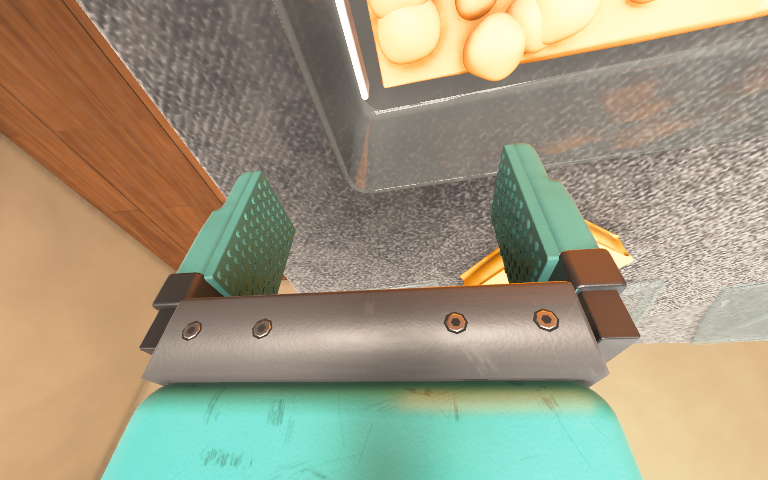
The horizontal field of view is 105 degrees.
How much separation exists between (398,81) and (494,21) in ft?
0.198

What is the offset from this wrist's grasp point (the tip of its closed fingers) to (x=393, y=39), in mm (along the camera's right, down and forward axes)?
(5, -82, 21)

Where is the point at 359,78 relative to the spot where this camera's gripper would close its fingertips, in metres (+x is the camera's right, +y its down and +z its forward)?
(-0.015, -0.083, 0.060)

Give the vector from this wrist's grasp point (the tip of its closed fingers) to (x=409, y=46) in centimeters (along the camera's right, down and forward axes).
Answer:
(1.3, -8.0, 2.3)

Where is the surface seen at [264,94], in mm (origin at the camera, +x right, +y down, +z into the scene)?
(-90, -110, 224)

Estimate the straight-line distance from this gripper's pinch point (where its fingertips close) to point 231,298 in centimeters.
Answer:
7.6

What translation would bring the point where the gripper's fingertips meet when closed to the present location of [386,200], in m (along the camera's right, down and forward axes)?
(0.003, -0.021, 0.176)

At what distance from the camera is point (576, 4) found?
13.7 centimetres

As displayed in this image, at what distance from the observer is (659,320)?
50.4cm

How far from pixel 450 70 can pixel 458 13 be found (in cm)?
2.9

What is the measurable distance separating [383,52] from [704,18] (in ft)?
0.558

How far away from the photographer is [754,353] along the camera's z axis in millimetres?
1251

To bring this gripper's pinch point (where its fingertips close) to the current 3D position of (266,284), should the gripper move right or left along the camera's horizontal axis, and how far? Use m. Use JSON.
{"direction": "left", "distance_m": 0.047}

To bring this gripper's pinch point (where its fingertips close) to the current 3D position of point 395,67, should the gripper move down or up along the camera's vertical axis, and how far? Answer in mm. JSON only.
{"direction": "up", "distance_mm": 84}

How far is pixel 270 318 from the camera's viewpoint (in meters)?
0.069

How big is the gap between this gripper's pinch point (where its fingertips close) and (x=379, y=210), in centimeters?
18.8

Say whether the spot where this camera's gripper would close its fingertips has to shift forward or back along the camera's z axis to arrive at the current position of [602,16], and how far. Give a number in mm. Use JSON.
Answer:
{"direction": "forward", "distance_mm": 27}

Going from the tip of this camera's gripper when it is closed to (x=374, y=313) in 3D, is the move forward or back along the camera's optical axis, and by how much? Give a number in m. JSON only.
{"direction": "back", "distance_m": 0.064}

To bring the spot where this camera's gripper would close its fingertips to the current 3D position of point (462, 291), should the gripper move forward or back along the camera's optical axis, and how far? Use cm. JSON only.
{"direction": "back", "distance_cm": 6.4}

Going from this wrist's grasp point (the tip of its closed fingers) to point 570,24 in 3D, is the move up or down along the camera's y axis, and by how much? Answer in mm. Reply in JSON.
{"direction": "up", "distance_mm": 84}
